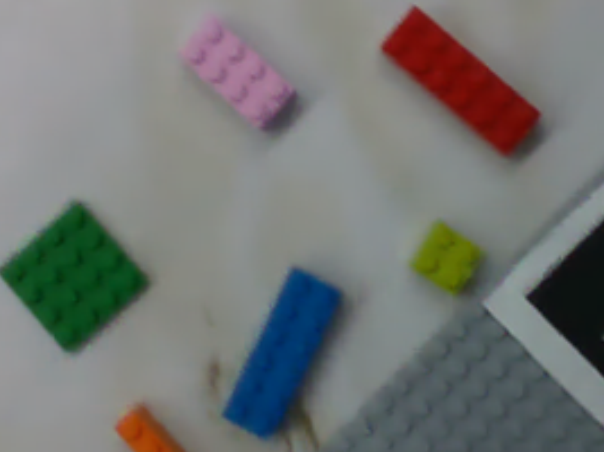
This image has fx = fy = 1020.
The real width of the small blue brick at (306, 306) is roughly 1.6 cm.
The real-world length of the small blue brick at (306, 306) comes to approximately 4.8 cm.
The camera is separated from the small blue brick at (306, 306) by 29.7 cm.
